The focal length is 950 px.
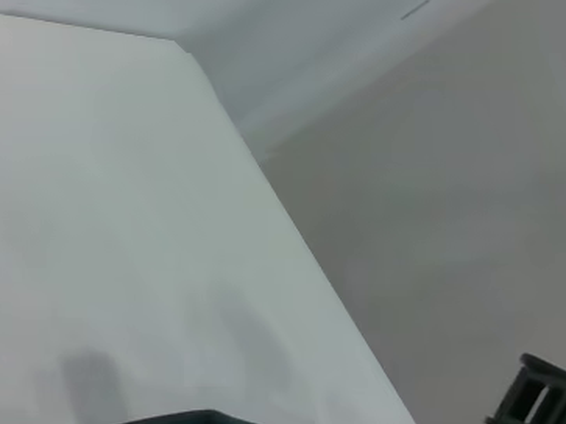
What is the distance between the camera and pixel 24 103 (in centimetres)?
55.6

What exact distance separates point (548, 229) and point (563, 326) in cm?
15.8

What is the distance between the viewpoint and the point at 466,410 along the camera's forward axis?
1.61 meters

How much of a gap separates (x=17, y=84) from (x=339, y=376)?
339mm

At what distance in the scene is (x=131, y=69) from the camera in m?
0.71

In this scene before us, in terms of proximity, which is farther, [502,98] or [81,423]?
[502,98]

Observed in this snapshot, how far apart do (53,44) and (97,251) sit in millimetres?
163

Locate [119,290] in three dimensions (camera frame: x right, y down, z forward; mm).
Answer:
(-95, 46, 543)

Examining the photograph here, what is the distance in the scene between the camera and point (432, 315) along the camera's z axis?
1583 millimetres

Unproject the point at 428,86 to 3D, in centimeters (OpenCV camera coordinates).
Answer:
(22.3, -19.5, 150.7)

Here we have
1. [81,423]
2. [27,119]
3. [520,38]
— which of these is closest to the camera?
[81,423]

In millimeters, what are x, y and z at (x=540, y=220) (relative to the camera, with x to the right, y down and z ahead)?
(394, 14, 1512)

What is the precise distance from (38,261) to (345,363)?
34.0 cm

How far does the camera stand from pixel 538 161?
4.902 feet

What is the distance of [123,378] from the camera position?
19.88 inches

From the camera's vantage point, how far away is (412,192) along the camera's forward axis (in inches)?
60.86

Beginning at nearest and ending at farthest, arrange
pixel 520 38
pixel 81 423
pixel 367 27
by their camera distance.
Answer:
pixel 81 423
pixel 367 27
pixel 520 38

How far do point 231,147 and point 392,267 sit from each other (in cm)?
82.2

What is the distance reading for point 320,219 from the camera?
159.3cm

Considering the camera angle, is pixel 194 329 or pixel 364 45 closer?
pixel 194 329

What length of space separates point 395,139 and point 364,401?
0.83 meters

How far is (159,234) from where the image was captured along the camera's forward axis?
24.34 inches

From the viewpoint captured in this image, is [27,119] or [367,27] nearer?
[27,119]
